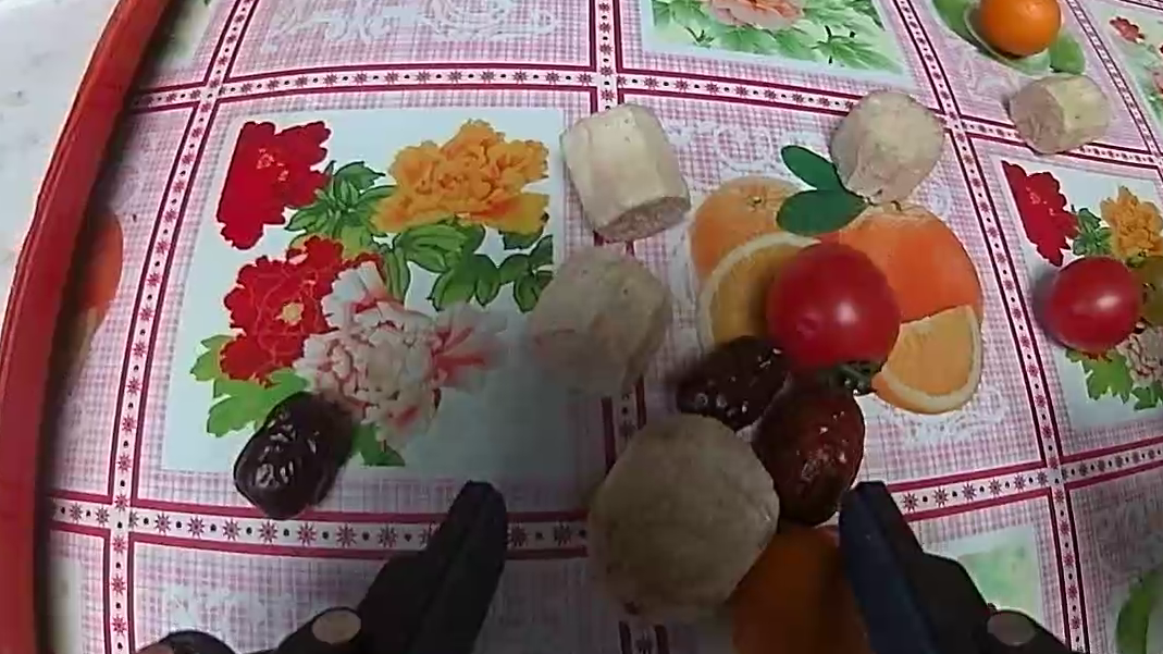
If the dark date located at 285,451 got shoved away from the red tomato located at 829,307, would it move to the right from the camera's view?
No

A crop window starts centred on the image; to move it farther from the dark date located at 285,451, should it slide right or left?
Right

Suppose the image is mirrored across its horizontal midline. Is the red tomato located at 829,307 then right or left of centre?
Right

